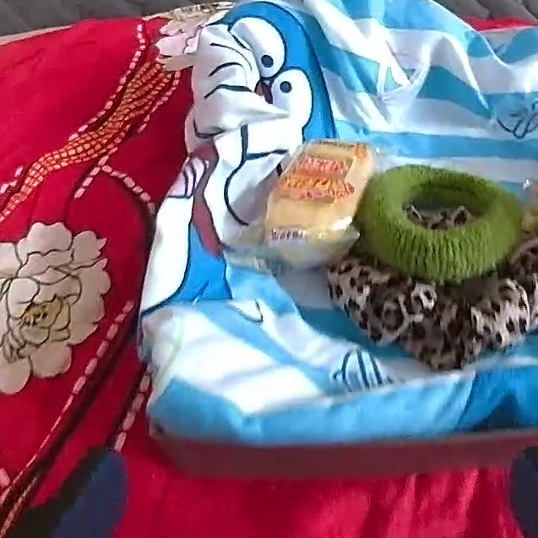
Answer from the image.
Q: To have a horizontal scan of the image reach the leopard-print scrunchie before the yellow wrapped cake, should it begin at the right or left edge?
A: right
Q: If the leopard-print scrunchie is the target, which direction of camera turn would correct the aim, left or right?
A: right
Q: Reading the image from its top edge downward, does the yellow wrapped cake come after the leopard-print scrunchie?
A: no
Q: Treated as a south-up map, would the yellow wrapped cake lie to the south of the leopard-print scrunchie?
A: yes
